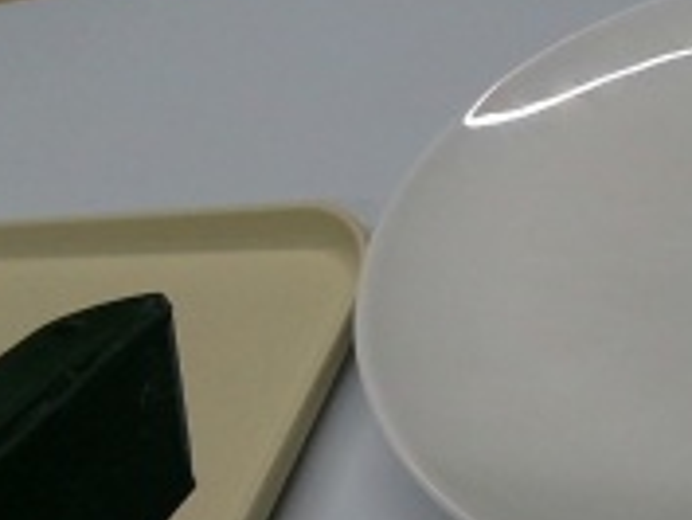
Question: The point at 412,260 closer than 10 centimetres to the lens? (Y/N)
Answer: N.

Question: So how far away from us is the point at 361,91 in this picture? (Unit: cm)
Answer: About 34 centimetres.

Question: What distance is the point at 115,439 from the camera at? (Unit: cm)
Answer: About 8 centimetres.

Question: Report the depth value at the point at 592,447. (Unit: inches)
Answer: About 7 inches.

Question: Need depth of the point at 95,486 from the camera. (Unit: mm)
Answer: About 77 millimetres.

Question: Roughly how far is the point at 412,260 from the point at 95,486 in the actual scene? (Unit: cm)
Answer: About 15 centimetres.

